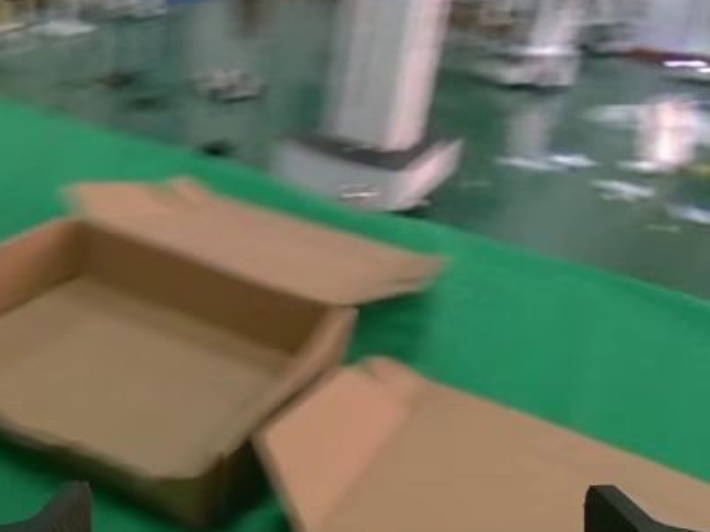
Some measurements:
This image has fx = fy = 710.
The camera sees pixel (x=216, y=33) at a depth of 5.8m.
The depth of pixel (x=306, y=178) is 2.5m.
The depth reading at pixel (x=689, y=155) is 4.2m.
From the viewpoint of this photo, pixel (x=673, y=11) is 6.0m away.
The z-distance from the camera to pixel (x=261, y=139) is 3.5m.
